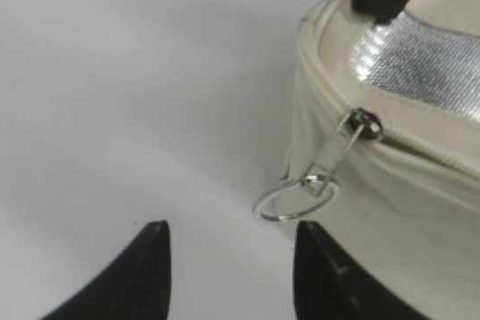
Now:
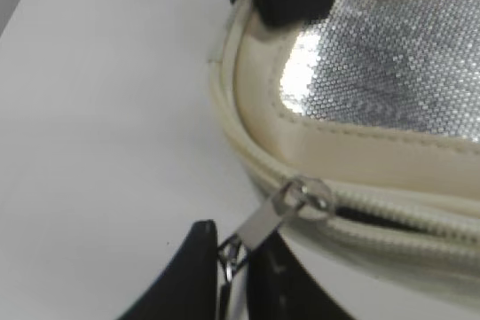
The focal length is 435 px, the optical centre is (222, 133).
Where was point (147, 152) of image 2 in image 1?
[150, 106]
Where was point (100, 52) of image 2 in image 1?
[131, 11]
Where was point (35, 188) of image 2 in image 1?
[29, 101]
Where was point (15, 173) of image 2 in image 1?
[13, 82]
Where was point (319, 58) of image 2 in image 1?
[386, 43]
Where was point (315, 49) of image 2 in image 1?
[384, 37]
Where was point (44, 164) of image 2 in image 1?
[46, 84]
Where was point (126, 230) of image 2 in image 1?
[109, 165]
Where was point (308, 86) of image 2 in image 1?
[375, 58]
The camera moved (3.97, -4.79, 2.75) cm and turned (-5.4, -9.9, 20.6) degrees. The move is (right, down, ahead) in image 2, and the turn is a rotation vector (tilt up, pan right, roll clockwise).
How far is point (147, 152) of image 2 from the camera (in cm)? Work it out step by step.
Match in image 1: (150, 106)
Lens distortion: small
With the camera's turn undone = (150, 106) rotated by (5.4, 9.9, -20.6) degrees = (212, 80)
Disparity in y = 80 - 152 = -72 px
Pixels from centre = 80 - 133 = -53 px
Depth = (focal length * move down - pixels from centre * move ahead) / disparity = (435 * (-4.79) - (-53) * 2.75) / (-72) = (-2083.65 - (-145.75)) / (-72) = -1937.9 / (-72) = 26.9 cm
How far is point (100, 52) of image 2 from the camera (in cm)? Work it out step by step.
Match in image 1: (131, 11)
Lens distortion: small
With the camera's turn undone = (131, 11) rotated by (5.4, 9.9, -20.6) degrees = (160, -2)
Disparity in x = 160 - 100 = 60 px
Pixels from centre = 160 - 222 = -62 px
Depth = (focal length * move right - pixels from centre * move ahead) / disparity = (435 * 3.97 - (-62) * 2.75) / 60 = (1726.95 - (-170.5)) / 60 = 1897.45 / 60 = 31.6 cm
